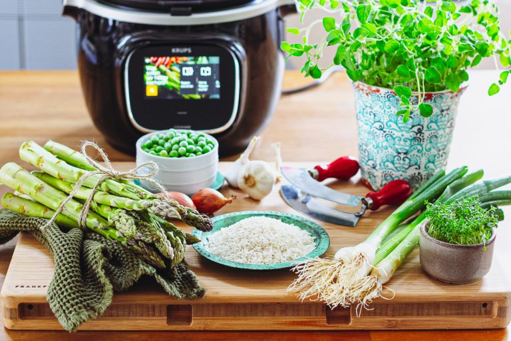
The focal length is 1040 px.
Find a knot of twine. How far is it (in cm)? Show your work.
Position in the image: (104, 176)
Opposite edges: (40, 228), (152, 161)
Size in the image = √((152 − 40)² + (228 − 161)²) = 131 px
Physical size ≈ 13.7 cm
Depth = focal length × physical size / size in the image = 1040 × 13.7 / 131 = 108.8 cm
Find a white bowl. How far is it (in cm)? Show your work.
Position in the image: (179, 168)
Opposite edges: (136, 164), (217, 171)
Size in the image = √((217 − 136)² + (171 − 164)²) = 81 px
Physical size ≈ 9.4 cm
Depth = focal length × physical size / size in the image = 1040 × 9.4 / 81 = 120.7 cm
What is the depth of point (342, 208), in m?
1.219
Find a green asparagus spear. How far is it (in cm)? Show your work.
Position in the image: (134, 188)
Opposite edges: (44, 144), (212, 228)
Size in the image = √((212 − 44)² + (228 − 144)²) = 188 px
Physical size ≈ 19.6 cm
Depth = focal length × physical size / size in the image = 1040 × 19.6 / 188 = 108.4 cm
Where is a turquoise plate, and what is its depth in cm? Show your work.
Position in the image: (279, 216)
Opposite edges: (193, 234), (329, 237)
Size in the image = √((329 − 193)² + (237 − 234)²) = 136 px
Physical size ≈ 14.8 cm
Depth = focal length × physical size / size in the image = 1040 × 14.8 / 136 = 113.2 cm
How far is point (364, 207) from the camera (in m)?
1.197
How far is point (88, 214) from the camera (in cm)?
108.9
